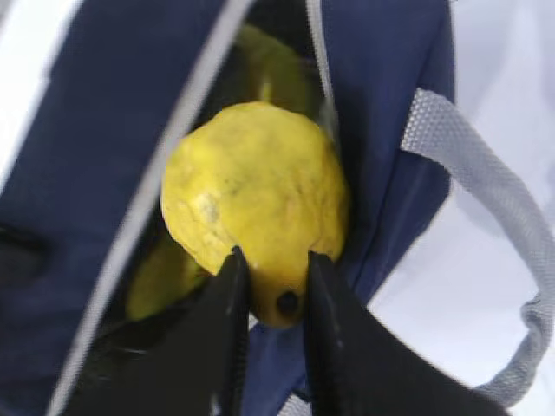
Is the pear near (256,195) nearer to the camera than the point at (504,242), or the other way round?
the pear near (256,195)
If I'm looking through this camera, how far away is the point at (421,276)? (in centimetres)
about 30.3 cm
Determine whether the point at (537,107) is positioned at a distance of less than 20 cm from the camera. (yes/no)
no
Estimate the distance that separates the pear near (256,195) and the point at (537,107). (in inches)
about 9.8 in
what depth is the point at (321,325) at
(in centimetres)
about 8.8 cm
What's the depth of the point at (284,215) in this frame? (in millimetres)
about 114 mm
